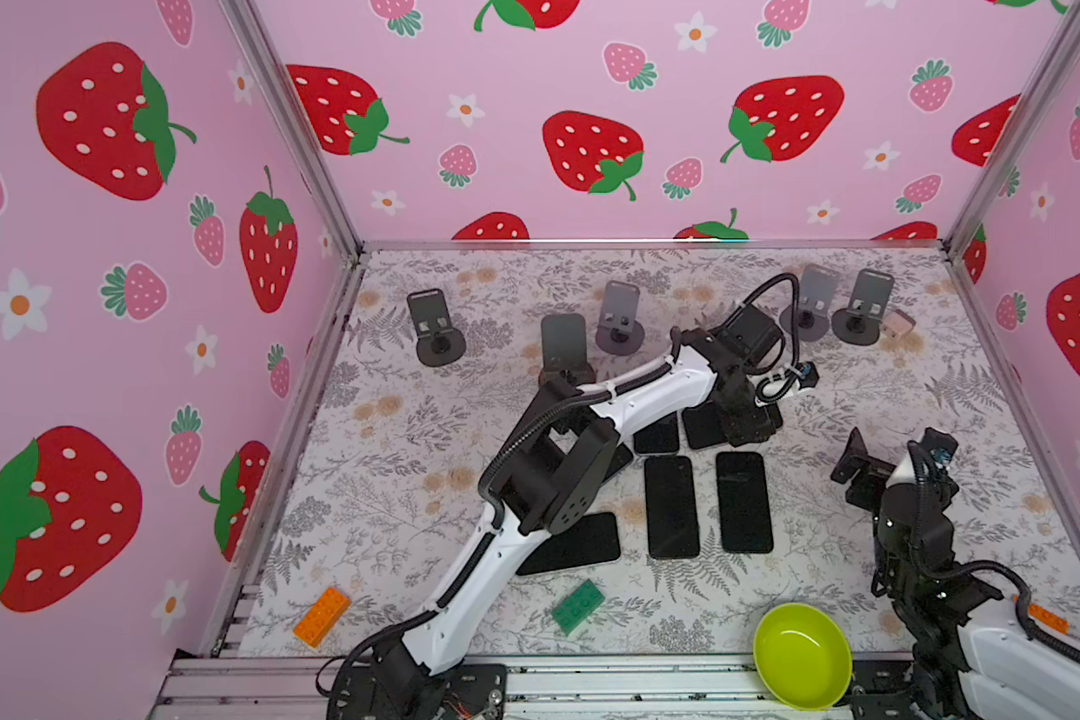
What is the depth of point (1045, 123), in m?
1.03
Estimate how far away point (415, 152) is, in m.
1.11
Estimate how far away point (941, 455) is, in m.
0.71
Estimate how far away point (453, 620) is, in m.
0.64
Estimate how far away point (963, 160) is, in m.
1.14
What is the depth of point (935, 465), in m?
0.70
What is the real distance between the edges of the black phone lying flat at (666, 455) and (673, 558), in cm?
14.4
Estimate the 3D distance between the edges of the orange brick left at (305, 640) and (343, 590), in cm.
6.6
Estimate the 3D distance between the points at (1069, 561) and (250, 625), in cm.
108.6
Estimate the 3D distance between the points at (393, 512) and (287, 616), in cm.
17.2
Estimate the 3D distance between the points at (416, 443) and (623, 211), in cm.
56.1
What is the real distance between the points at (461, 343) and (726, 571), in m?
0.57
